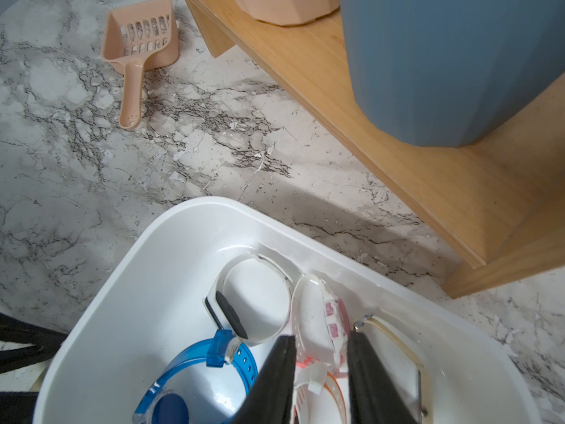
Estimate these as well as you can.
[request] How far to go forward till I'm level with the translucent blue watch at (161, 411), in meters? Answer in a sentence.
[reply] Ignoring sideways offset, the translucent blue watch at (161, 411) is ahead of the fingertips along the tool axis by 0.02m.
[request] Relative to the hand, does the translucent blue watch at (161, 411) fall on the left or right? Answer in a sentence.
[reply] The side of the gripper that the translucent blue watch at (161, 411) is on is the left.
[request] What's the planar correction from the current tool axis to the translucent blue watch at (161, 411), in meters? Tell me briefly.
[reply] Move the gripper 0.10m left and 0.09m down.
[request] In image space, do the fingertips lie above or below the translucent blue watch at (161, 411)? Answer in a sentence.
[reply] The fingertips appear above the translucent blue watch at (161, 411) in the frame.
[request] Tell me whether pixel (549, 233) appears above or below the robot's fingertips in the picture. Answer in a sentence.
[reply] Pixel (549, 233) appears above the robot's fingertips in the picture.
